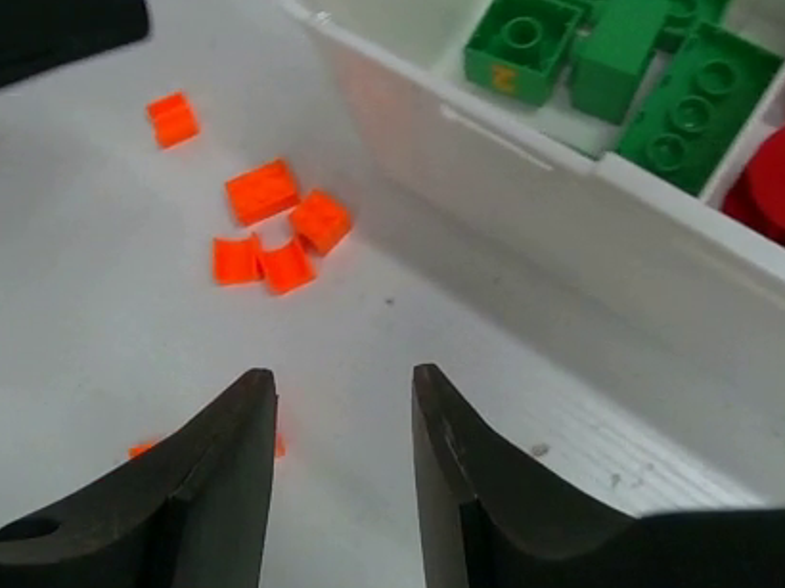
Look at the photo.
Measure the sideways offset of the orange lego located at (x=265, y=192) from the jaws.
[1] 3.2 centimetres left
[2] 3.2 centimetres right
1
Is the small orange brick located at (x=171, y=115) on the gripper's right or left side?
[1] right
[2] left
2
Tell me how much farther the gripper must advance to line up with the orange lego located at (x=265, y=192).
[1] 2.7 centimetres
[2] 25.2 centimetres
[3] 12.0 centimetres
[4] 5.7 centimetres
3
By how much should the gripper move forward to bring its tips level with the small orange brick located at (x=171, y=115)?
[1] 10.0 centimetres
[2] 15.8 centimetres
[3] 6.3 centimetres
2
